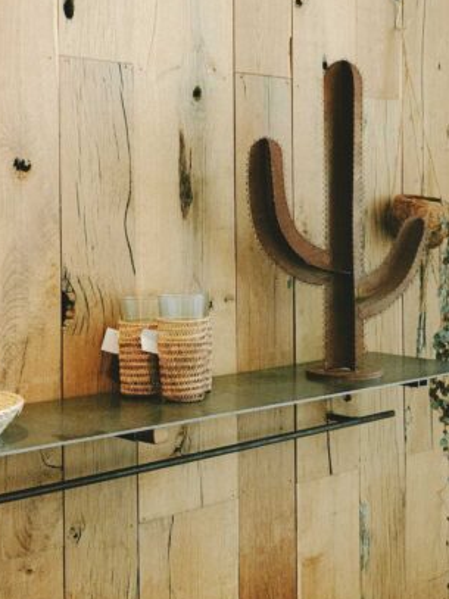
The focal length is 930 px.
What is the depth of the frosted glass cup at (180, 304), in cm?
139.3
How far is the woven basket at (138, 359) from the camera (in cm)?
138.3
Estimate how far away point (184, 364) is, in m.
1.363
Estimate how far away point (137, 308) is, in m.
1.418
